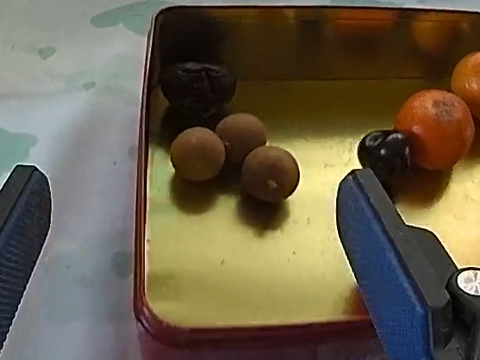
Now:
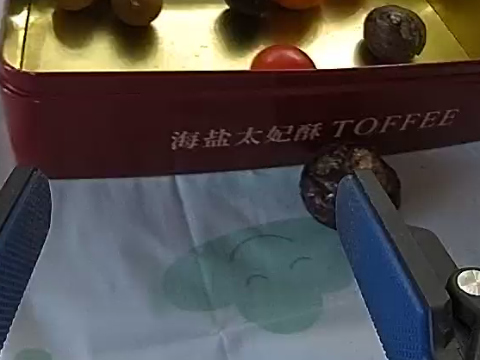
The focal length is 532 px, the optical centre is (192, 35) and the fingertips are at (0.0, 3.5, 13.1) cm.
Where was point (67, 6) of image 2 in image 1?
[191, 176]
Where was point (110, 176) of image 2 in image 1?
out of view
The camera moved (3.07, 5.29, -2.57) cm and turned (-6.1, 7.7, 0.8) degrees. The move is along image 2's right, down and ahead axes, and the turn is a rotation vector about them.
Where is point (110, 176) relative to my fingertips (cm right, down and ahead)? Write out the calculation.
Match in image 1: out of view, so can't triangulate
Depth ≈ 19.2 cm
Right of the camera = (x − centre x) × depth ÷ focal length = (110 − 192) × 19.2 ÷ 532 = -3.0 cm
Down from the camera = (y − centre y) × depth ÷ focal length = (176 − 35) × 19.2 ÷ 532 = 5.1 cm
From the fingertips = (right, down, depth) − fingertips = (-3.0, 5.1, 19.2) − (0.0, 3.5, 13.1) = (-3.0, 1.6, 6.1) cm
Between the fingers? no
